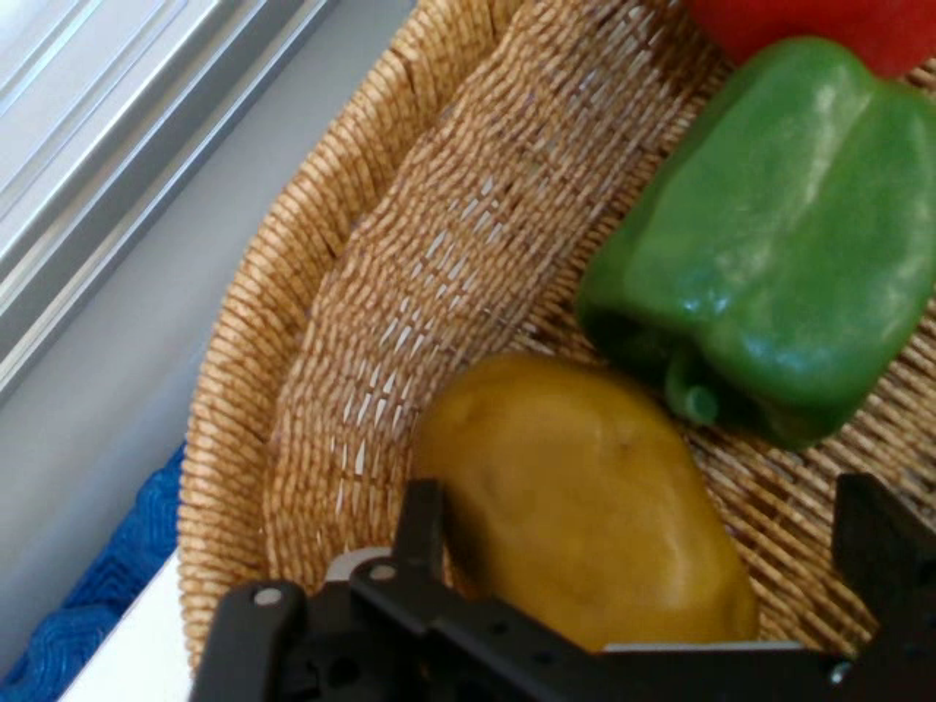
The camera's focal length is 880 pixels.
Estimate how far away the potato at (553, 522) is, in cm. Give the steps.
Physical span ≈ 5.6 cm
Opposite edges: (452, 559), (700, 470)
Span in pixels = sqrt((700 - 452)^2 + (559 - 470)^2) = 263 px
Depth = focal length * physical span / span in pixels = 880 * 5.6 / 263 = 18.7 cm
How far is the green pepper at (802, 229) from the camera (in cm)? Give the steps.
Physical span ≈ 8.3 cm
Opposite edges: (670, 405), (909, 88)
Span in pixels = sqrt((909 - 670)^2 + (405 - 88)^2) = 397 px
Depth = focal length * physical span / span in pixels = 880 * 8.3 / 397 = 18.4 cm
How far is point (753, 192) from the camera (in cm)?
18.2
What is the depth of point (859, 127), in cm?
18.3
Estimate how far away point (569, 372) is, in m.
0.197
